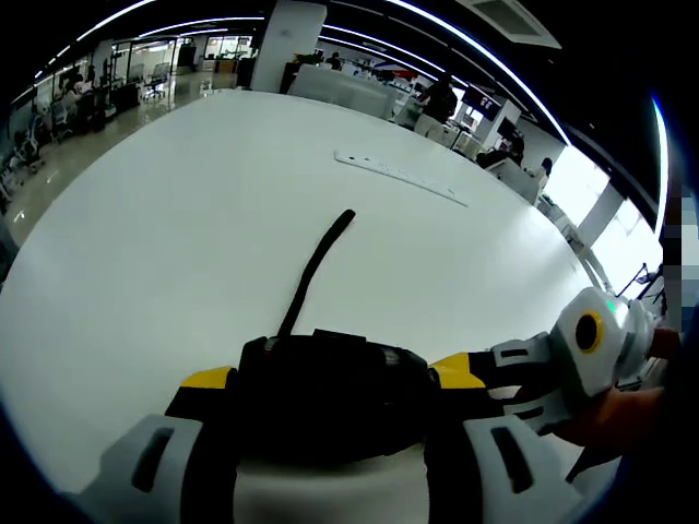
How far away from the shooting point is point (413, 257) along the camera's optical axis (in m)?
0.253

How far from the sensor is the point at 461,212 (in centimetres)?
40.2

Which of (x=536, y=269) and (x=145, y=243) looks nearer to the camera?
(x=145, y=243)

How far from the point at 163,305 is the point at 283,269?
10.4 centimetres

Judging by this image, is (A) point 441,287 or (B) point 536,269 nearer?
(A) point 441,287

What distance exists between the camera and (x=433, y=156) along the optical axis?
0.628 metres

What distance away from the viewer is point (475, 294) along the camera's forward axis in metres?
0.249

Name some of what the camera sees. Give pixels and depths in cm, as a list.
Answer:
- case (333,400): 7.2 cm

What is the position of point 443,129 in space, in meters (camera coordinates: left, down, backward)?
(-1.322, -1.779, -2.351)

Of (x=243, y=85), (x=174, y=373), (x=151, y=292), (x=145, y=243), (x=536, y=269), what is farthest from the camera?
(x=243, y=85)

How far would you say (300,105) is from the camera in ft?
2.026

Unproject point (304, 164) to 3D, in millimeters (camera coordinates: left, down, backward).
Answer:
(56, -155, -318)

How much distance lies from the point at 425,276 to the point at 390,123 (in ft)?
2.720

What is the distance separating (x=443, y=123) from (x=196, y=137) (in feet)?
9.620

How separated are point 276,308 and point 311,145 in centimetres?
33.3

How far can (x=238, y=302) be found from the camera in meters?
0.155

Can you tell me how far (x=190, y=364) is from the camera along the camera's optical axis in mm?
115

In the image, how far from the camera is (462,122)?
2.584m
